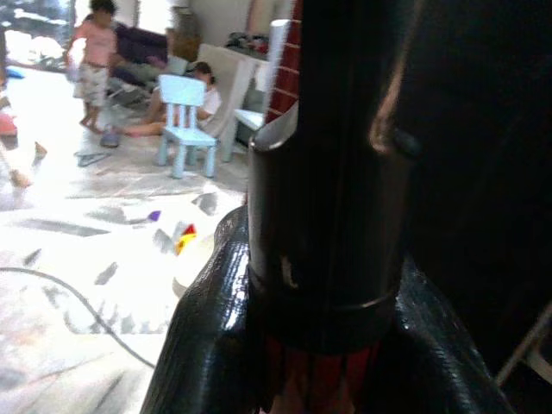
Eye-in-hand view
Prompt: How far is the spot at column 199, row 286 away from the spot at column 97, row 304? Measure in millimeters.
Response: ~1354mm

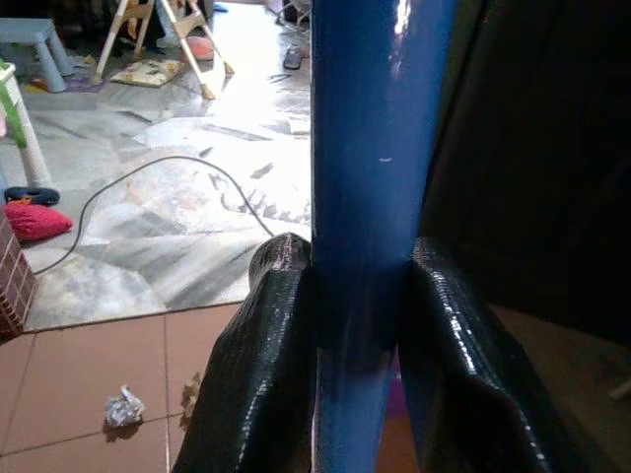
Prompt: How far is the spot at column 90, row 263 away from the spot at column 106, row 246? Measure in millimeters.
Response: ~77mm

